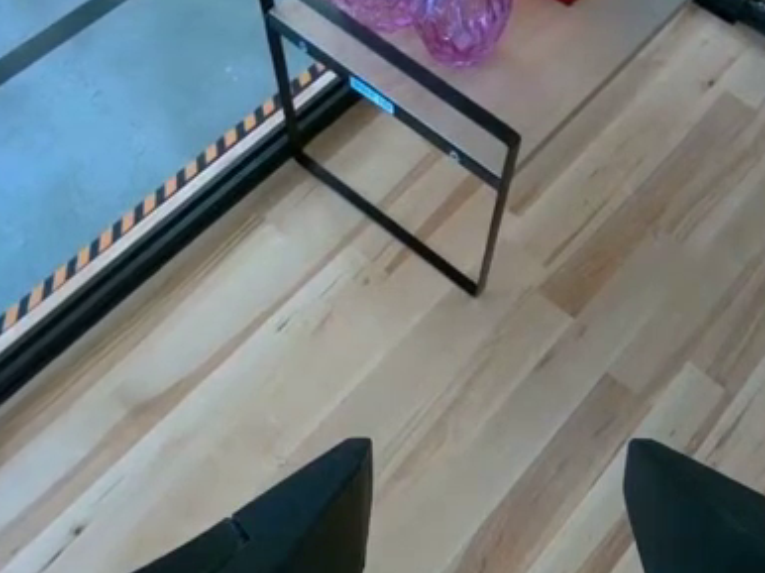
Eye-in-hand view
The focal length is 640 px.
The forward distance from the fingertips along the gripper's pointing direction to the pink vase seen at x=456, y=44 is 13.1 inches.
